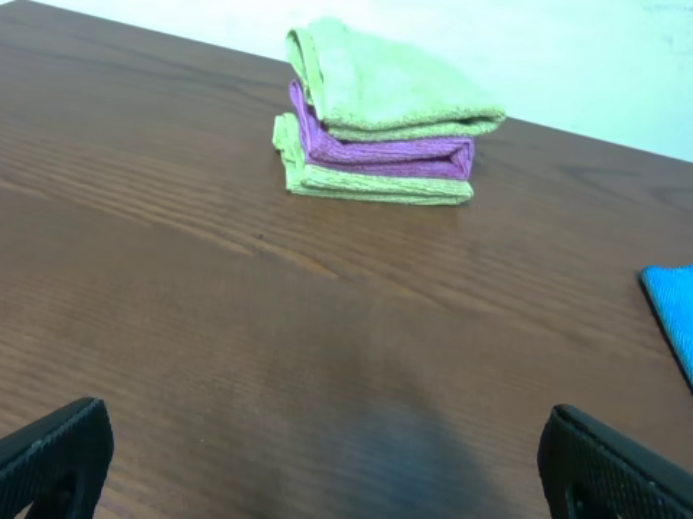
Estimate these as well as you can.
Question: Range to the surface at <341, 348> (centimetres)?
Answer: 28.3 centimetres

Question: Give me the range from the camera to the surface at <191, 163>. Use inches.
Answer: 15.5 inches

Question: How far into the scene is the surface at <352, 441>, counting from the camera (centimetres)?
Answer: 24.2 centimetres

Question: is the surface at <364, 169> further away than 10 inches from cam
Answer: yes

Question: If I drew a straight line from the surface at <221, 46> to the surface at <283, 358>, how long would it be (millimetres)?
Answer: 478 millimetres

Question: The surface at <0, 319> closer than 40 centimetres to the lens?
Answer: yes

